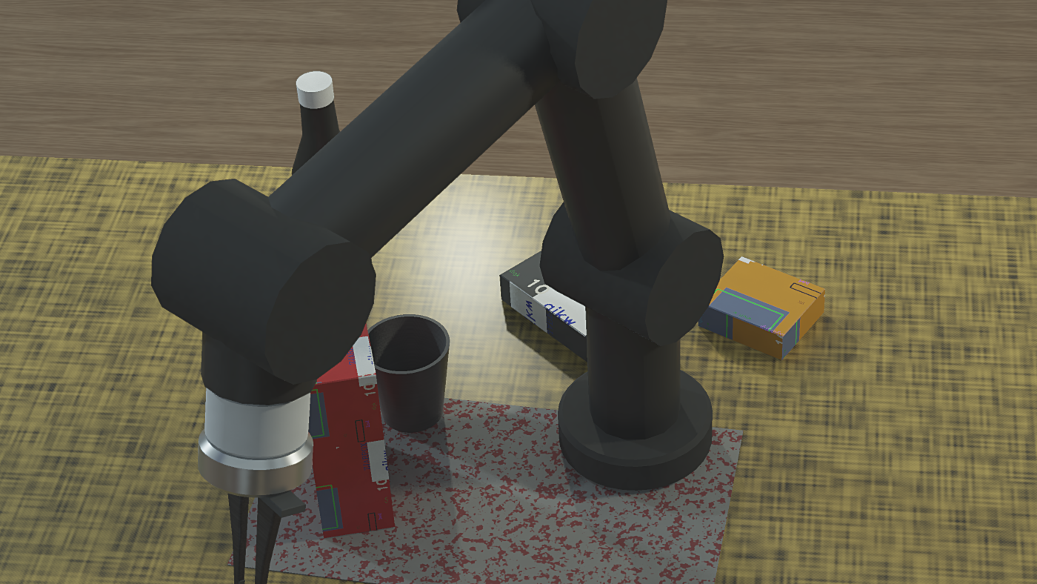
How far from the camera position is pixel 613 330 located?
168.6cm

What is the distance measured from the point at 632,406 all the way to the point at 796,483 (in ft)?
0.497

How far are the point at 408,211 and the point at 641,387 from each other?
390 mm

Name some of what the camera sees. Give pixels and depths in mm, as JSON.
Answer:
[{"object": "cup", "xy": [410, 370], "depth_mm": 1851}]

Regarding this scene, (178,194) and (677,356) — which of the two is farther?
(178,194)

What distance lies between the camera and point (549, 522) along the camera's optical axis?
174.0 cm

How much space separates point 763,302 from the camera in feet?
6.197

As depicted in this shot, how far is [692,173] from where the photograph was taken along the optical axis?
10.381 ft

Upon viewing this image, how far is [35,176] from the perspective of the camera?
2130 millimetres

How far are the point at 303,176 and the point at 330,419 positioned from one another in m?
0.330

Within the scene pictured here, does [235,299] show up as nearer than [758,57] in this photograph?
Yes

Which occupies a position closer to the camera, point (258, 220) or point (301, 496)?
point (258, 220)

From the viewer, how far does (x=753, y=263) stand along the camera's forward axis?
1930 millimetres

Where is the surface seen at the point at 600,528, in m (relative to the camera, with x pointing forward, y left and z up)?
(1.732, -0.065, -0.188)

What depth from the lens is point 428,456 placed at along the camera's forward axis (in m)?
1.804

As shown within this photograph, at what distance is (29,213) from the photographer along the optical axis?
2085 millimetres

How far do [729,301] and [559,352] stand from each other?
154 mm

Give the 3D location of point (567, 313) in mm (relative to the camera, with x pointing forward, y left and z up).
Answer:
(1888, -42, -19)
